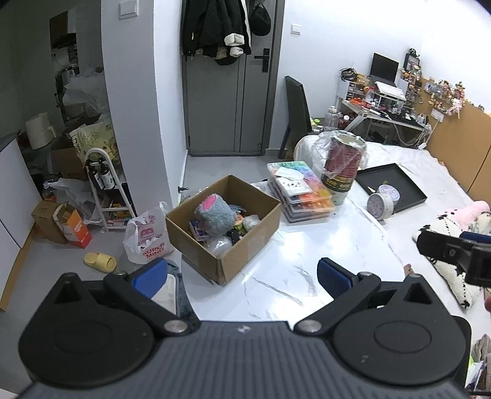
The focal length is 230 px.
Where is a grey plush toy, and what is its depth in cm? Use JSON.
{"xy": [214, 212], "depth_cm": 44.0}
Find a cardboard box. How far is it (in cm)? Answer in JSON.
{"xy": [236, 191], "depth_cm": 57.1}
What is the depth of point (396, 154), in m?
1.53
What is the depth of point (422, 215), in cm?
101.1
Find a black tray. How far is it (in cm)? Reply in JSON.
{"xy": [389, 173], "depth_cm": 125.7}
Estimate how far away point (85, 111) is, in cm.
165.1
